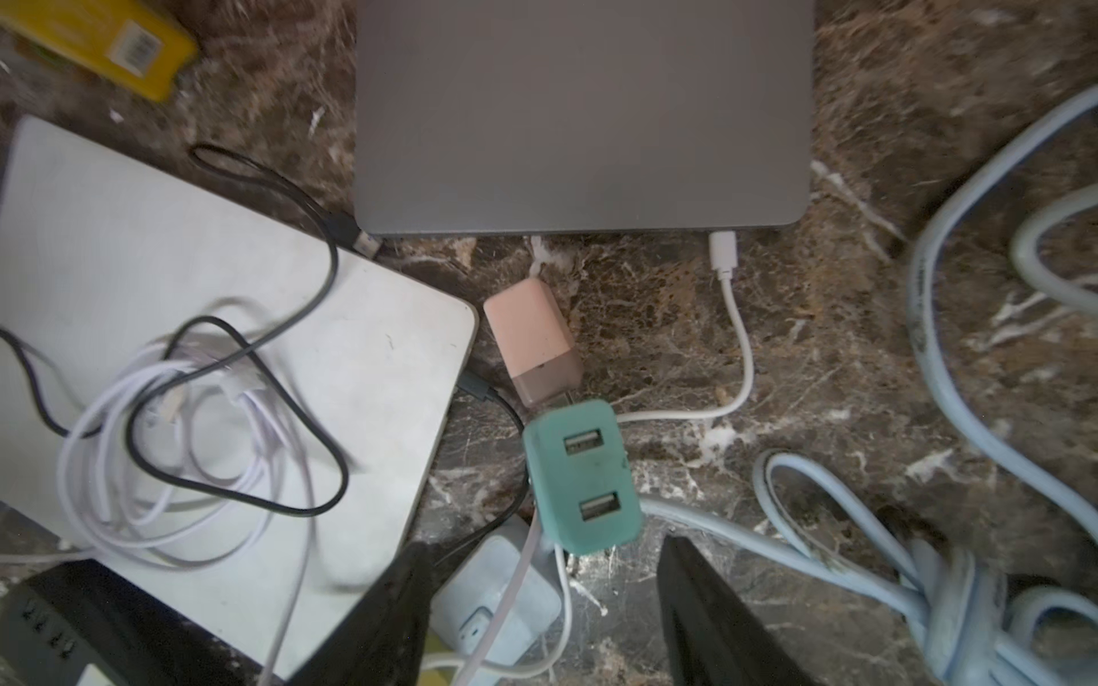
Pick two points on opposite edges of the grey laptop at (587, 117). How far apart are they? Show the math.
Actual size ≈ 21.2 cm
Edge pixels: (357, 117), (810, 117)
Size in the image = 810 - 357 = 453 px
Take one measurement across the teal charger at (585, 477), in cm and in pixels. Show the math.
Actual size ≈ 3.8 cm
Edge pixels: (534, 491), (629, 466)
Size in the image = √((629 - 534)² + (491 - 466)²) = 98 px
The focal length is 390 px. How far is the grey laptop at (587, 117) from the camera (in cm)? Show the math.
Distance from the camera = focal length · actual size / size in the image = 390 · 21.2 / 453 = 18.3 cm
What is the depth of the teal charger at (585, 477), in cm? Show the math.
Distance from the camera = focal length · actual size / size in the image = 390 · 3.8 / 98 = 15.1 cm
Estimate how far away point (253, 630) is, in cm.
21.2
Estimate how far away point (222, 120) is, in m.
0.223
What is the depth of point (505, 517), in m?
0.192
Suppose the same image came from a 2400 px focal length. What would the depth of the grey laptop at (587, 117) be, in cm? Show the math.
Distance from the camera = focal length · actual size / size in the image = 2400 · 21.2 / 453 = 112.3 cm
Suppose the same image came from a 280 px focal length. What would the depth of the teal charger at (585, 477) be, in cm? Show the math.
Distance from the camera = focal length · actual size / size in the image = 280 · 3.8 / 98 = 10.9 cm
